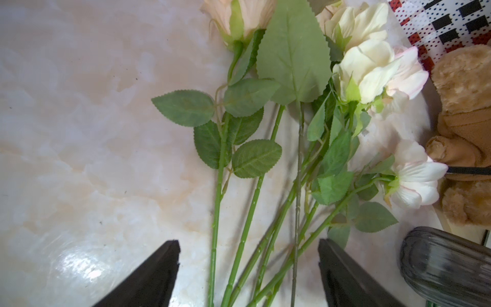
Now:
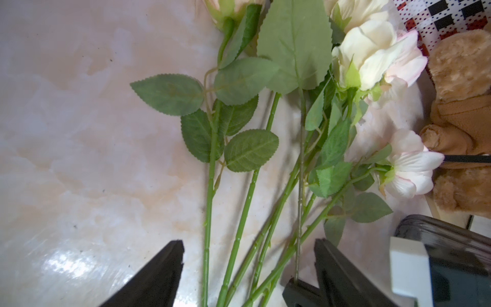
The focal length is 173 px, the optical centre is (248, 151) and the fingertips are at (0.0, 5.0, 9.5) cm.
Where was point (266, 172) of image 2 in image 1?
[270, 179]
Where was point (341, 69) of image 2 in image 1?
[341, 84]
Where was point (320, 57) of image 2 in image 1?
[318, 72]
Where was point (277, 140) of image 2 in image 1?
[280, 149]
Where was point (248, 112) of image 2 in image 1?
[254, 124]
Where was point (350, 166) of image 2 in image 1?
[352, 176]
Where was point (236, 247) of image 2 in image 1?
[241, 249]
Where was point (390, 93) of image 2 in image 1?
[392, 106]
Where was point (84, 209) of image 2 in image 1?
[108, 208]
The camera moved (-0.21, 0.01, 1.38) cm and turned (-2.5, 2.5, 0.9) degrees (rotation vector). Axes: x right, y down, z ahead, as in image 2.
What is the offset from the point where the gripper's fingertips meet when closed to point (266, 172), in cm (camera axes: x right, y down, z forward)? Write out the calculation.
Match in image 1: (270, 179)
Lens distortion: small
Corrected for the turn = (270, 179) rotated by (2.5, -2.5, -0.9) degrees = (263, 171)
Shift in x = 263 - 266 = -3 px, too small to triangulate
Estimated depth ≈ 18.6 cm
Right of the camera ≈ 2.0 cm
Down from the camera ≈ 2.1 cm
From the fingertips = (right, down, depth) - fingertips = (2.0, 2.1, 18.6) - (0.0, 5.0, 9.5) = (2.0, -2.9, 9.1) cm
Between the fingers? no
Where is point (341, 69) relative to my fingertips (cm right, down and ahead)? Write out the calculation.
Match in image 1: (341, 84)
Lens distortion: small
Corrected for the turn = (341, 84) rotated by (2.5, -2.5, -0.9) degrees = (332, 75)
Shift in x = 332 - 341 = -9 px, too small to triangulate
Estimated depth ≈ 17.6 cm
Right of the camera ≈ 9.5 cm
Down from the camera ≈ -7.8 cm
From the fingertips = (right, down, depth) - fingertips = (9.5, -7.8, 17.6) - (0.0, 5.0, 9.5) = (9.5, -12.8, 8.1) cm
Between the fingers? no
